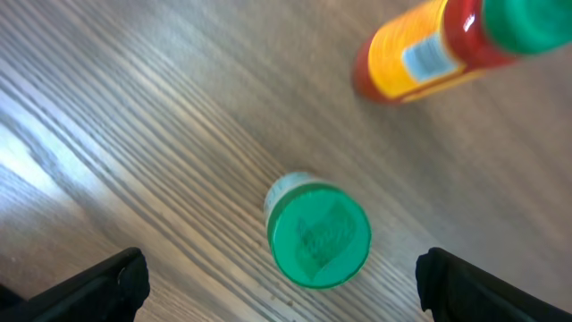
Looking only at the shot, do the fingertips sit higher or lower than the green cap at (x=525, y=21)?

lower

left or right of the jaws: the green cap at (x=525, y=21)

right

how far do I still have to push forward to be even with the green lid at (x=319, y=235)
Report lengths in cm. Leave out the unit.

7.3

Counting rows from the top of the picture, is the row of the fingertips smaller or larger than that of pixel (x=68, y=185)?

larger

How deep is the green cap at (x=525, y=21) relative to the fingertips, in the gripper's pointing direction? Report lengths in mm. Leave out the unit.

51

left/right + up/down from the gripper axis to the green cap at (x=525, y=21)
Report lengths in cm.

9.2 to the right; 7.2 up

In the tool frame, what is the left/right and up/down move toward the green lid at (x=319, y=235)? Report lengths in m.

0.021 to the right; 0.050 down

